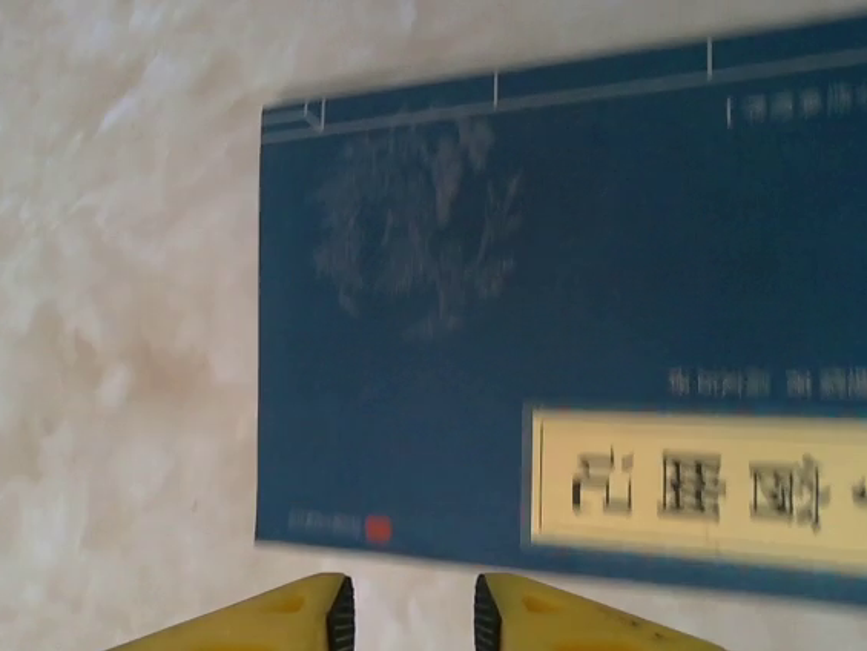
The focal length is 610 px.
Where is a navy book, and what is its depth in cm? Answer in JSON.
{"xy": [565, 307], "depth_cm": 14.6}
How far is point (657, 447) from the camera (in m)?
0.138
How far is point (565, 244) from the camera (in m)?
0.147
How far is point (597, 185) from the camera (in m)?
0.144
